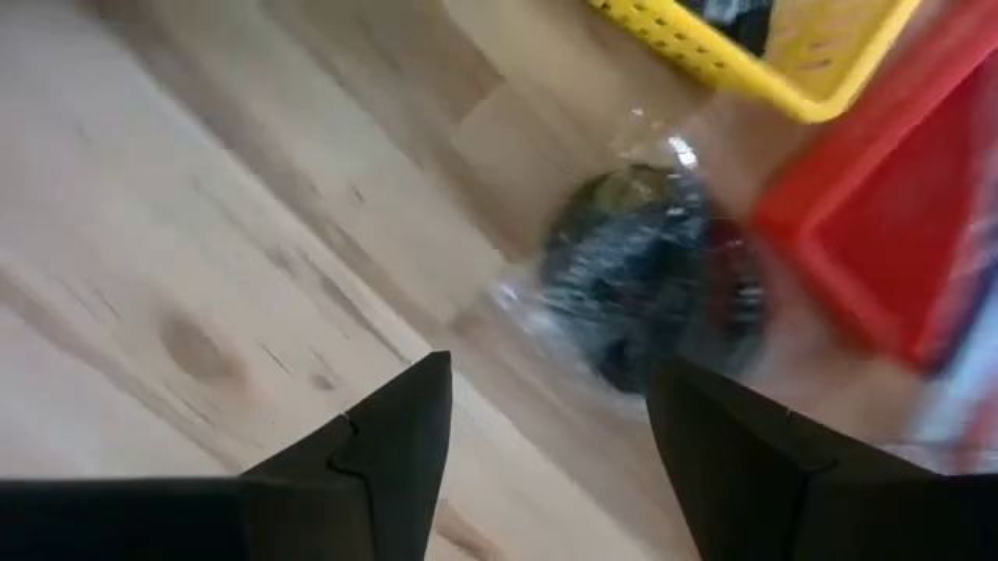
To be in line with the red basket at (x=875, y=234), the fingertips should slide 0.128 meters right.
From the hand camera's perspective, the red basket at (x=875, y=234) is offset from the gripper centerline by 0.006 meters up.
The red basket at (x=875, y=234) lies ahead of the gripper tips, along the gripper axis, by 0.089 meters.
